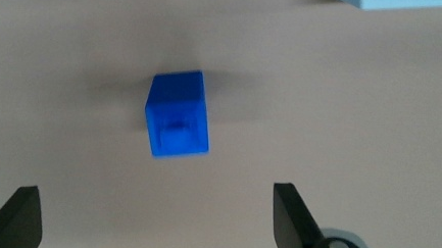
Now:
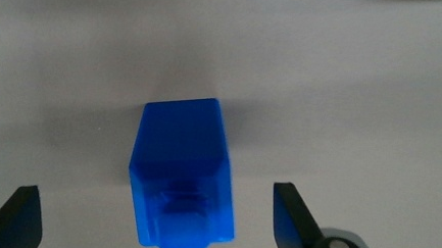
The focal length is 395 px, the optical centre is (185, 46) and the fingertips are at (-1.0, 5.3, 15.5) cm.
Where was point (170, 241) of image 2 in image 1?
[169, 146]
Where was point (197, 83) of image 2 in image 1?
[187, 59]
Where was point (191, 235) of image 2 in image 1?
[181, 142]
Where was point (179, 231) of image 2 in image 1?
[173, 140]
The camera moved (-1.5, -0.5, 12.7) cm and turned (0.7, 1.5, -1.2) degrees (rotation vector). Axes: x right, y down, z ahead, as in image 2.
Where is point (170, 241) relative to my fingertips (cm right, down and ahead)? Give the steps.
Match in image 1: (169, 146)
Lens distortion: small
Corrected for the turn = (169, 146) rotated by (-0.7, -1.5, 1.2) degrees = (156, 151)
Parallax in y = 151 - 241 = -90 px
Pixels from centre = 151 - 46 = 105 px
Depth = (focal length * move down - pixels from centre * move ahead) / parallax = (395 * (-0.5) - 105 * 12.7) / (-90) = (-197.5 - 1333.5) / (-90) = -1531 / (-90) = 17.0 cm
Right of the camera = (x - centre x) * depth / focal length = (170 - 185) * 17.0 / 395 = -0.6 cm
Down from the camera = (y - centre y) * depth / focal length = (241 - 46) * 17.0 / 395 = 8.4 cm
Offset = (right, down, depth) - fingertips = (-0.6, 8.4, 17.0) - (-1.0, 5.3, 15.5) = (0.4, 3.1, 1.5) cm
Between the fingers? no
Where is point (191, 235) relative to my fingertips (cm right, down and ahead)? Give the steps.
Match in image 1: (181, 142)
Lens distortion: small
Corrected for the turn = (181, 142) rotated by (-0.7, -1.5, 1.2) degrees = (169, 147)
Parallax in y = 147 - 235 = -88 px
Pixels from centre = 147 - 46 = 101 px
Depth = (focal length * move down - pixels from centre * move ahead) / parallax = (395 * (-0.5) - 101 * 12.7) / (-88) = (-197.5 - 1282.7) / (-88) = -1480.2 / (-88) = 16.8 cm
Right of the camera = (x - centre x) * depth / focal length = (191 - 185) * 16.8 / 395 = 0.3 cm
Down from the camera = (y - centre y) * depth / focal length = (235 - 46) * 16.8 / 395 = 8.0 cm
Offset = (right, down, depth) - fingertips = (0.3, 8.0, 16.8) - (-1.0, 5.3, 15.5) = (1.3, 2.7, 1.3) cm
Between the fingers? no
